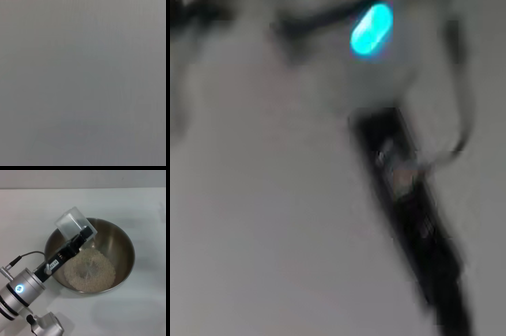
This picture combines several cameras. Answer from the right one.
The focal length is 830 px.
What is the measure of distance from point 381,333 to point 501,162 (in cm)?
16.0

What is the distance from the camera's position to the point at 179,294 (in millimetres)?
706

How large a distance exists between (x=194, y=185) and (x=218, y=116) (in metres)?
0.074

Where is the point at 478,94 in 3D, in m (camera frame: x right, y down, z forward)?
(0.114, -0.060, 0.673)

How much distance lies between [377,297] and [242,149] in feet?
0.700

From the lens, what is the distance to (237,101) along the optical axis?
2.607 feet

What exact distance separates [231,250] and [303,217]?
0.226ft

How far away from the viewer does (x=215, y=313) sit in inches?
26.77

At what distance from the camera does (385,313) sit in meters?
0.611

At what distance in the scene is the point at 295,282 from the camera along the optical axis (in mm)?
662

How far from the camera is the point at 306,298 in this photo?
0.649 metres

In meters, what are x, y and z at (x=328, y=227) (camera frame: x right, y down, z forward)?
(-0.008, 0.049, 0.674)

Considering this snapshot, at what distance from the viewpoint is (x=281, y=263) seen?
2.222ft

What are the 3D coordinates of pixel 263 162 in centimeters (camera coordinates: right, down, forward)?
(-6.5, -0.4, 74.2)

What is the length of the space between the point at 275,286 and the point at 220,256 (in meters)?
0.066

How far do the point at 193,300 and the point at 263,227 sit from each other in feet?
0.267

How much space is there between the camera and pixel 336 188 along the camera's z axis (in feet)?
2.268

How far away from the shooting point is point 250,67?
81.1 cm
